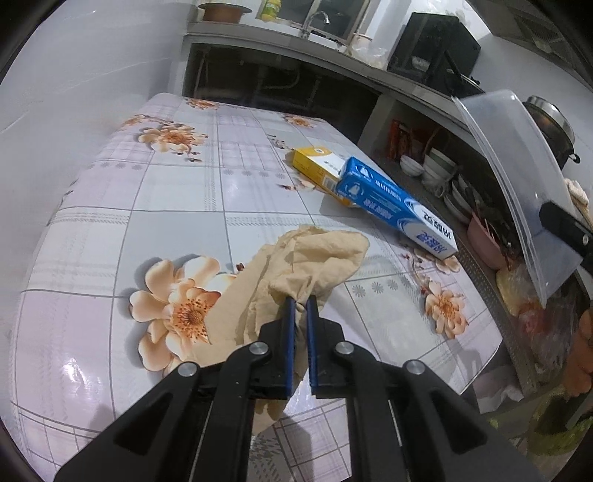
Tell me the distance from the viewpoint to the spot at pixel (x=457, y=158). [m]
Looks like 1.023 m.
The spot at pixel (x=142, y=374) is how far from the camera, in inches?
The camera is 4.0 in from the spot at pixel (x=142, y=374).
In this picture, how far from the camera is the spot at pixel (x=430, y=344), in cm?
Close to 19.0 cm.
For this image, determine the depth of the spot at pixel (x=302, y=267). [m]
0.147 m from the camera.
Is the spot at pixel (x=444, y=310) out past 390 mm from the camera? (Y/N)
N
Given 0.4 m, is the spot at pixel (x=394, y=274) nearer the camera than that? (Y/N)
Y
